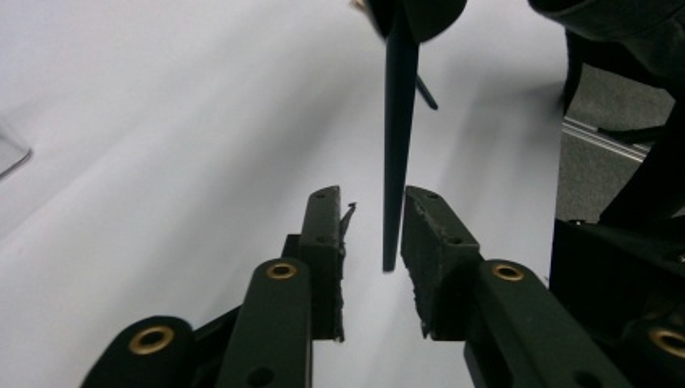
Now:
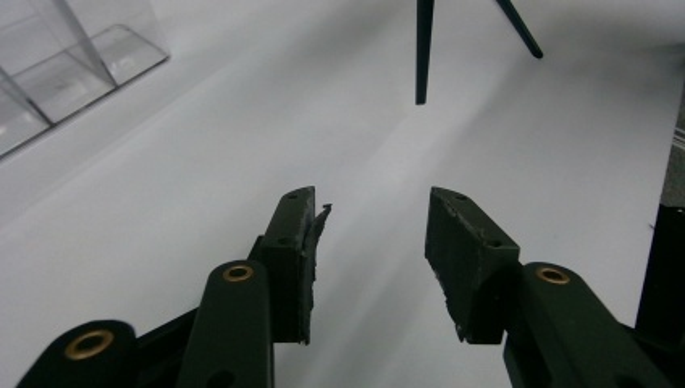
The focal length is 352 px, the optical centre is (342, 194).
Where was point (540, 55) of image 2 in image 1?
[436, 107]
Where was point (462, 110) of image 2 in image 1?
[363, 177]
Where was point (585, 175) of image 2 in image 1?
[483, 231]
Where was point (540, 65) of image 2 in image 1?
[438, 116]
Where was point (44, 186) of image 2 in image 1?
out of view
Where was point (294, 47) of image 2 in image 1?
[184, 124]
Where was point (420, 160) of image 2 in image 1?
hidden
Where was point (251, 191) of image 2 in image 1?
[138, 308]
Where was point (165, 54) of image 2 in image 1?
[25, 150]
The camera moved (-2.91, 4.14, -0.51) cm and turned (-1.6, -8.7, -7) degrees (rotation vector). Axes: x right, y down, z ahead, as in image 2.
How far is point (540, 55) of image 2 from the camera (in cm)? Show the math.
Match in image 1: (436, 107)
Lens distortion: small
With the camera's turn undone = (436, 107) rotated by (1.6, 8.7, 7) degrees = (508, 108)
Parallax in y = 108 - 55 = 53 px
Pixels from centre = 108 - 194 = -86 px
Depth = (focal length · move down - pixels from centre · move ahead) / parallax = (352 · 4.14 - (-86) · (-0.51)) / 53 = (1457.28 - 43.86) / 53 = 1413.42 / 53 = 26.7 cm
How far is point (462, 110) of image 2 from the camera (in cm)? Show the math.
Match in image 1: (363, 177)
Lens distortion: small
With the camera's turn undone = (363, 177) rotated by (1.6, 8.7, 7) degrees = (420, 173)
Parallax in y = 173 - 110 = 63 px
Pixels from centre = 173 - 194 = -21 px
Depth = (focal length · move down - pixels from centre · move ahead) / parallax = (352 · 4.14 - (-21) · (-0.51)) / 63 = (1457.28 - 10.71) / 63 = 1446.57 / 63 = 23.0 cm
